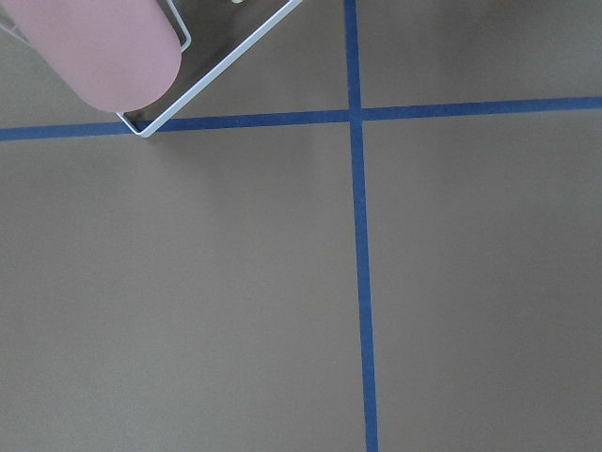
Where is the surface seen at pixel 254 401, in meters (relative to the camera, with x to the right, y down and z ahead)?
(-0.039, 0.144, 0.364)

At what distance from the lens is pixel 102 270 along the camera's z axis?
36.3 cm

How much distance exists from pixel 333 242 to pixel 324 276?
2.9 cm

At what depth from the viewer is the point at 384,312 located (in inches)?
14.14

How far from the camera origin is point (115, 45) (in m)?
0.245

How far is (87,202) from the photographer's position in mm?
361

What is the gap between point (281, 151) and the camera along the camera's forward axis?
35.6cm

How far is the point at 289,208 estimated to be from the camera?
0.358 metres

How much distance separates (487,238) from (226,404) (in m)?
0.255

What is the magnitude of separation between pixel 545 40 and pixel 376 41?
0.134 meters

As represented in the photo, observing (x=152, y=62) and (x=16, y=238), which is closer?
(x=152, y=62)

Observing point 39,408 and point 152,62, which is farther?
point 39,408

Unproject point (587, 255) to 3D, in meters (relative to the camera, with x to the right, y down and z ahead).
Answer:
(0.232, 0.022, 0.354)

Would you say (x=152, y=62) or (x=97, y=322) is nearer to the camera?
(x=152, y=62)

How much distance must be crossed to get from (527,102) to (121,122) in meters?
0.328

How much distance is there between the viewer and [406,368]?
360 millimetres

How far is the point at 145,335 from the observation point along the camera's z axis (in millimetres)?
364

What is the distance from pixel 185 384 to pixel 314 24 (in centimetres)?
31.3

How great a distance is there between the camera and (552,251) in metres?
0.354

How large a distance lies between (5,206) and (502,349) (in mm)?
428

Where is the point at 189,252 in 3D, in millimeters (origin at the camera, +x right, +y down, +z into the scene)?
(-92, 20, 361)
